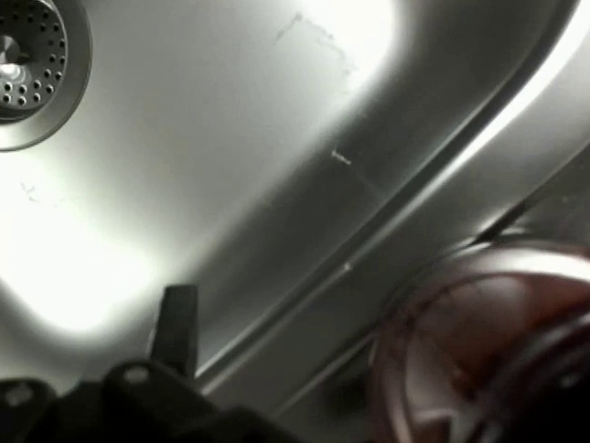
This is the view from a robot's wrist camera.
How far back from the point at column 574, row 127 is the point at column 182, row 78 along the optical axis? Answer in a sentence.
From the viewpoint, the point at column 182, row 78 is farther than the point at column 574, row 127 by approximately 155 millimeters.
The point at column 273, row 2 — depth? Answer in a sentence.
The scene depth at the point at column 273, row 2 is 366 millimeters.
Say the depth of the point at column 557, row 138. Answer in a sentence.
The point at column 557, row 138 lies at roughly 222 millimeters from the camera.
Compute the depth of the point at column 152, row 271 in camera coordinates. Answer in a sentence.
In camera coordinates, the point at column 152, row 271 has a depth of 392 millimeters.
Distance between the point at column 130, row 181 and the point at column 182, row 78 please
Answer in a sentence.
The real-world distance between the point at column 130, row 181 and the point at column 182, row 78 is approximately 67 millimeters.
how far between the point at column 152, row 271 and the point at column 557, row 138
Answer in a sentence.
The estimated distance from the point at column 557, row 138 to the point at column 152, row 271 is 245 millimeters.
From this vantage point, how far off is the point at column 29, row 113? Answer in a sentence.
From the lens, the point at column 29, row 113 is about 388 millimeters away.
